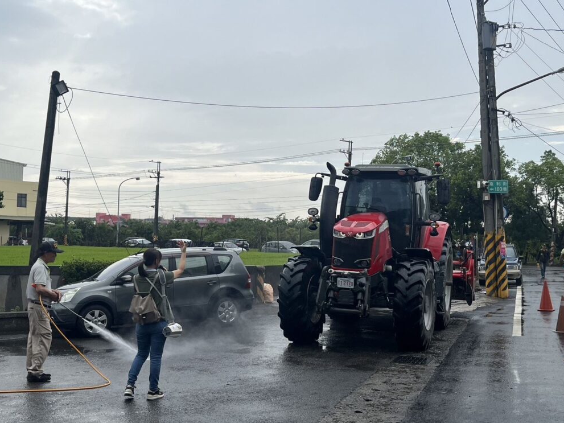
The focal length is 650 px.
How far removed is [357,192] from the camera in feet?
39.1

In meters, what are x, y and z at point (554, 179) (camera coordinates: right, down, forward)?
(25.52, -3.04, 61.02)

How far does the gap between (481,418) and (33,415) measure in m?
4.47

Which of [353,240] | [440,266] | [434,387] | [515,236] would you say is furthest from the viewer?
[515,236]

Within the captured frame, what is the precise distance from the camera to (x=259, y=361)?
9571mm

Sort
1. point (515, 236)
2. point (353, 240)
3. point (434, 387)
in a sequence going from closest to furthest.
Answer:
point (434, 387) < point (353, 240) < point (515, 236)

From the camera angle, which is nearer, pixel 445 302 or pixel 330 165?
pixel 330 165

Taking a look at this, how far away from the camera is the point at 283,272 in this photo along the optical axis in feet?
36.1

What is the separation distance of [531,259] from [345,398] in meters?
77.3

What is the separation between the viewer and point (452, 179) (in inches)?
2194

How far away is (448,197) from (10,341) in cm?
840

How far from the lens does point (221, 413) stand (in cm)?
666

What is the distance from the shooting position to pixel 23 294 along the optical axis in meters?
15.8

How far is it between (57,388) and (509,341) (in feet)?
24.7

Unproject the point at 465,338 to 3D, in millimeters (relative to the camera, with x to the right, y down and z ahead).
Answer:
(3340, 2306, 11830)

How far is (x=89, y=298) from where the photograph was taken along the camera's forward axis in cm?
1238

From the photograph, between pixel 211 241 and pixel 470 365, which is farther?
pixel 211 241

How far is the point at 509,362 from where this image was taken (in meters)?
9.38

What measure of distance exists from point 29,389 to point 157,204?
2308 inches

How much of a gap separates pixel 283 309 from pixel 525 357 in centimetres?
380

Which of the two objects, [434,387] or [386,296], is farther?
[386,296]

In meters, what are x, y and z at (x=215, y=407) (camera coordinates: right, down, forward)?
(-0.70, 2.08, 6.92)

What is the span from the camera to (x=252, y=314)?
51.6 ft
